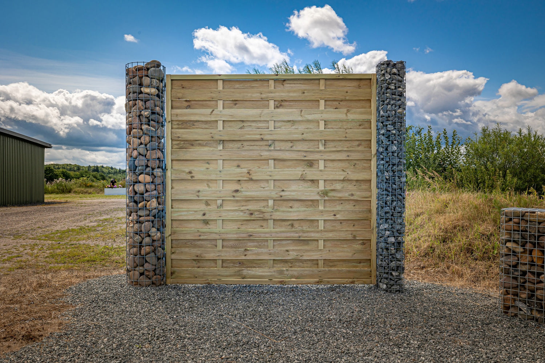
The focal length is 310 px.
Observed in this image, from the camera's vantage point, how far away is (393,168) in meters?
4.23

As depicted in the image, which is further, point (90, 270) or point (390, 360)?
point (90, 270)

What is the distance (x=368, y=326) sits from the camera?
10.5 feet

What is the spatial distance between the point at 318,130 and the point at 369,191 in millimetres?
1118

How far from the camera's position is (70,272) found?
507cm

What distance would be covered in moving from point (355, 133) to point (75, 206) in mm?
13466

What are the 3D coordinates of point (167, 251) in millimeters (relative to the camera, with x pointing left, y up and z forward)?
(1473, -988, 4371)

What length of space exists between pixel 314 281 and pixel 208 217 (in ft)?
5.64

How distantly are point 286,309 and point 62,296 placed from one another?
2.89 metres

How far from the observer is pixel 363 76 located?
14.3 feet

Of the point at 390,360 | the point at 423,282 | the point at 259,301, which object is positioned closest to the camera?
the point at 390,360

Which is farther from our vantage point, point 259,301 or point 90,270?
point 90,270

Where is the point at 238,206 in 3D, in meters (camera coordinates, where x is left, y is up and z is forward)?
(0.47, -0.34, 4.35)

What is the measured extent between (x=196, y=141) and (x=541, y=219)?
4.26 meters

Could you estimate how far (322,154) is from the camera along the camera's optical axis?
14.2 feet

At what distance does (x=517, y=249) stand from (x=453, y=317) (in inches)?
41.8

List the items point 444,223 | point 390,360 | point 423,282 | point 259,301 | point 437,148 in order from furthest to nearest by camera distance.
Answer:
point 437,148
point 444,223
point 423,282
point 259,301
point 390,360

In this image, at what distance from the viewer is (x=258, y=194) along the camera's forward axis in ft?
14.2

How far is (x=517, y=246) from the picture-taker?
354cm

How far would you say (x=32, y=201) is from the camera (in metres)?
15.7

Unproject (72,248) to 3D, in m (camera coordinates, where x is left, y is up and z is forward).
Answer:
(4.14, -1.40, 6.45)

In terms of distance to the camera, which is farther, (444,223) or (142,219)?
(444,223)

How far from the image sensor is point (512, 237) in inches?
141
